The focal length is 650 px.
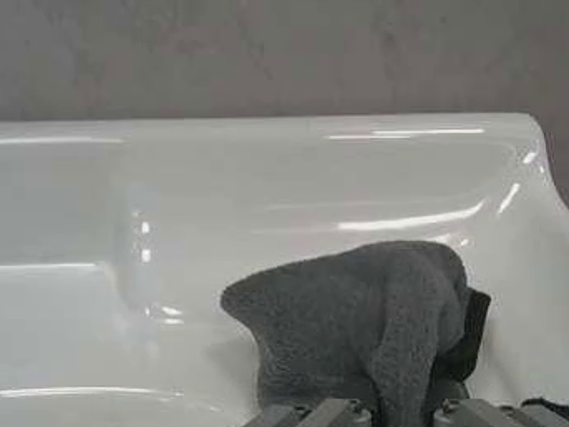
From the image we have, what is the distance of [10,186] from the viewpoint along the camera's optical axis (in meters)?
0.33

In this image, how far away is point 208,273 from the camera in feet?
1.03

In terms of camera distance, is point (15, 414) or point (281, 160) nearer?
point (15, 414)

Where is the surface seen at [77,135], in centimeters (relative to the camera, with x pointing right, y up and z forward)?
(-9.8, 3.7, 32.7)

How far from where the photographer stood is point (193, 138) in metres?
0.33

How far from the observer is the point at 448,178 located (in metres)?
0.33

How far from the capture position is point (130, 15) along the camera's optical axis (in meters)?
0.32

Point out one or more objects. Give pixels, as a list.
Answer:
- dark grey folded towel (345, 323)

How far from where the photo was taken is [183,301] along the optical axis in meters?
0.30

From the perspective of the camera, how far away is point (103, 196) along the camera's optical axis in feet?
1.08

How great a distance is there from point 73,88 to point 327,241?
146mm

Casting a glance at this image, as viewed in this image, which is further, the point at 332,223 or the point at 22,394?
the point at 332,223

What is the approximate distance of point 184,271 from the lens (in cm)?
31.6

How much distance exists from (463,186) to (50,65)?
0.696ft

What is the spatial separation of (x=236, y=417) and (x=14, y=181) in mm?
163

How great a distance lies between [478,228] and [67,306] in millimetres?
201

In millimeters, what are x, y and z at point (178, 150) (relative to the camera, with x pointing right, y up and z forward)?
(-51, 31, 330)

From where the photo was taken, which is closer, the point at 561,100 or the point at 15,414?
the point at 15,414
